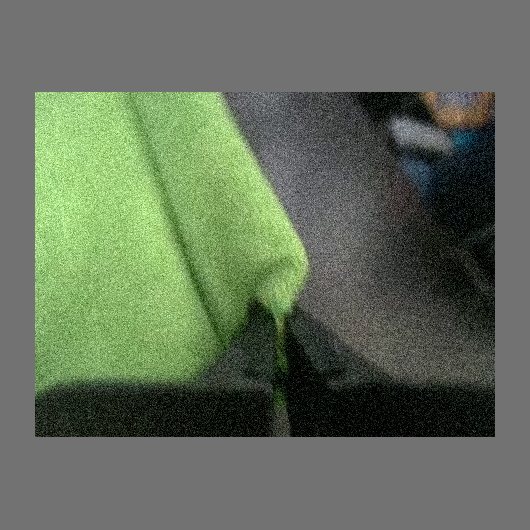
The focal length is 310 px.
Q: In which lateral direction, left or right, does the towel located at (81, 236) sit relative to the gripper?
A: Left
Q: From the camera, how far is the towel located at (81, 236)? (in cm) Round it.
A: 11 centimeters
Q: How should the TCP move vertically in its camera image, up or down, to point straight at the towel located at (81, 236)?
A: Up
